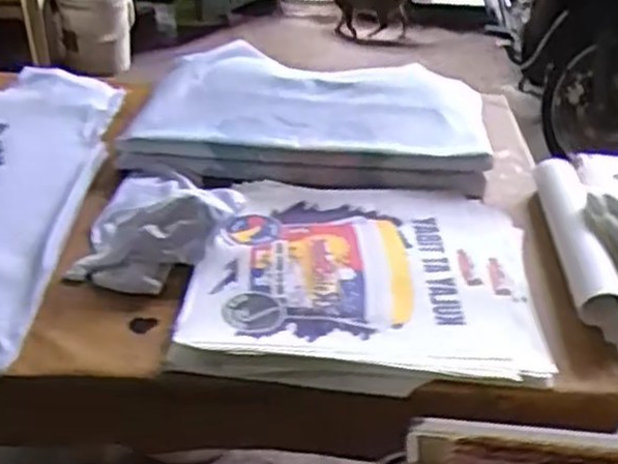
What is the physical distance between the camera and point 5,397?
911 millimetres

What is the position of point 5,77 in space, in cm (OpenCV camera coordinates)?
(-54.0, -27.5, 144.1)

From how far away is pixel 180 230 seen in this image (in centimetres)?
104.0

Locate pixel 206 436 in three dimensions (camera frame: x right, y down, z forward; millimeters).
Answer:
(-122, 243, 971)

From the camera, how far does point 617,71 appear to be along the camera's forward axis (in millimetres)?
2444

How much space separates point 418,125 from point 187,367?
0.60m

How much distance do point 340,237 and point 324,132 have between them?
0.23m

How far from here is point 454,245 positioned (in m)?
1.09

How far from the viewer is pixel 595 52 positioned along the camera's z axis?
2504mm

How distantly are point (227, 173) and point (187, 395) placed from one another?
1.379ft

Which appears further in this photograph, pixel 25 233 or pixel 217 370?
pixel 25 233

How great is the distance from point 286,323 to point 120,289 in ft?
0.73

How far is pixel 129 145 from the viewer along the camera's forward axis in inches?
48.47

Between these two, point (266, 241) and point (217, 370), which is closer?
point (217, 370)

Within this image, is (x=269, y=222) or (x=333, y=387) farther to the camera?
(x=269, y=222)

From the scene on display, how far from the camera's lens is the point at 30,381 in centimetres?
89.6

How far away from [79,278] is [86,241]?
2.50 inches

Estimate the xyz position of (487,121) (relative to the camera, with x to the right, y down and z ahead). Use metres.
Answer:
(0.304, -0.189, 1.412)

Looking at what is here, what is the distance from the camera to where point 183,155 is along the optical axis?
1.23 meters

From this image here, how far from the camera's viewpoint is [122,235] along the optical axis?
1.07m

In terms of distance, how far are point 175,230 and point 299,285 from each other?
177 mm
